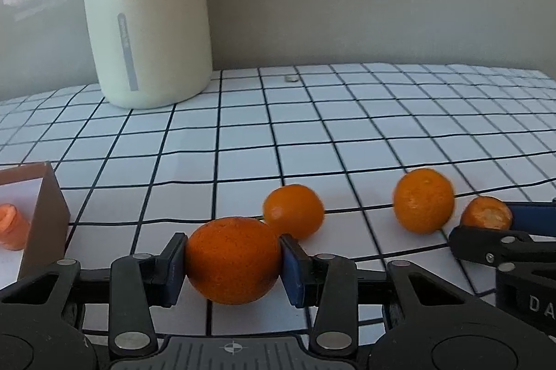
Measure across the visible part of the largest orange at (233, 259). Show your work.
Real size ~ 3.5 cm
Edge pixels: (233, 217), (233, 304)
Size in the image = 304 - 217 = 87 px
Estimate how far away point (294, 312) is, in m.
0.154
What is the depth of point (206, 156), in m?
0.274
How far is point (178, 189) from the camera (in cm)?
24.2
